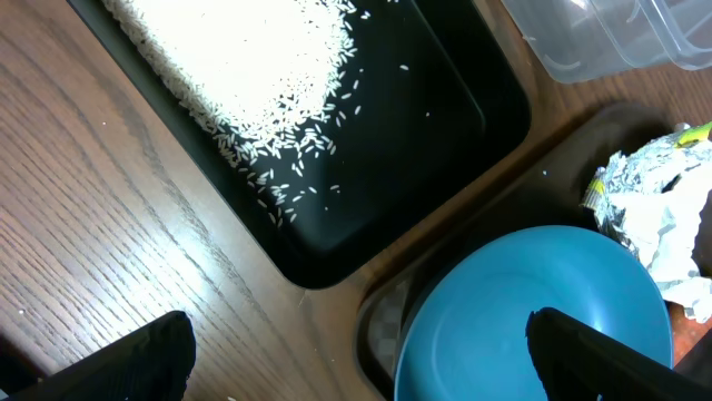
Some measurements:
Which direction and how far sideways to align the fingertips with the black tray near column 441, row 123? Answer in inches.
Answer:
Right 2.3 inches
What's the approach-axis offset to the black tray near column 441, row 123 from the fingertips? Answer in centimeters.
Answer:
About 18.4 centimeters
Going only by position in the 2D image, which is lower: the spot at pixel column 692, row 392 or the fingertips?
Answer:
The spot at pixel column 692, row 392
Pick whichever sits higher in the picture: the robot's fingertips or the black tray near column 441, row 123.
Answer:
The black tray near column 441, row 123
